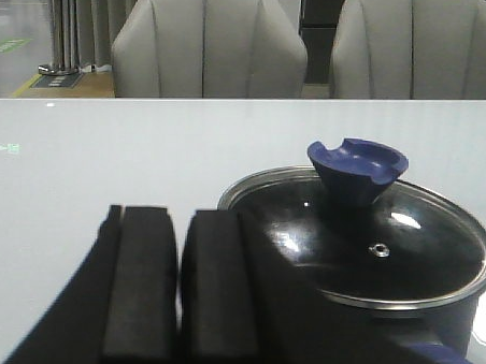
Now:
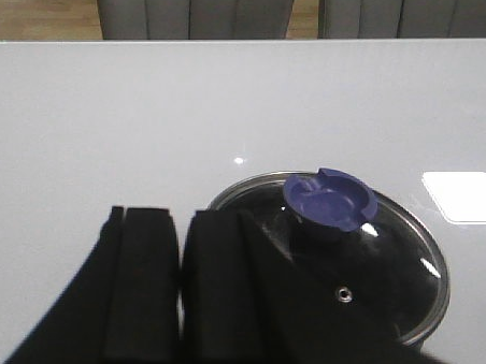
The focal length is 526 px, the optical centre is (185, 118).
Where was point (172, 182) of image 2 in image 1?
[187, 205]
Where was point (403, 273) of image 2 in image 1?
[443, 241]
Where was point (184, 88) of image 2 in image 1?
[198, 133]
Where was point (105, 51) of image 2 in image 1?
[119, 106]
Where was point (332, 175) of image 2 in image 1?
[360, 143]
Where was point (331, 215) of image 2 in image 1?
[360, 173]
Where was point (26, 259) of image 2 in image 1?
[30, 267]
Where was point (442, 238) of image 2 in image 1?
hidden
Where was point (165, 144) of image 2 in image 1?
[179, 175]
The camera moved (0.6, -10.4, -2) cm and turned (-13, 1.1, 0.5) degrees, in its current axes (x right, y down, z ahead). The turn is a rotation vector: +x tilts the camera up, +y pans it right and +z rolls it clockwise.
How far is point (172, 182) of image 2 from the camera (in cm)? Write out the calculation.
Same point in image 1: (187, 205)
Lens distortion: small
Corrected for the turn = (187, 205) rotated by (13, -1.1, -0.5) degrees = (177, 85)
Disparity in y = 85 - 182 = -97 px
Pixels from centre = 85 - 118 = -33 px
Depth = (focal length × move down - pixels from centre × move ahead) / disparity = (526 × (-10.4) - (-33) × (-2)) / (-97) = (-5470.4 - 66) / (-97) = -5536.4 / (-97) = 57.1 cm
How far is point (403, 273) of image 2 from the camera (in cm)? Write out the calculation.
Same point in image 1: (443, 241)
Lens distortion: small
Corrected for the turn = (443, 241) rotated by (13, -1.1, -0.5) degrees = (425, 117)
Disparity in y = 117 - 273 = -156 px
Pixels from centre = 117 - 118 = -1 px
Depth = (focal length × move down - pixels from centre × move ahead) / disparity = (526 × (-10.4) - (-1) × (-2)) / (-156) = (-5470.4 - 2) / (-156) = -5472.4 / (-156) = 35.1 cm
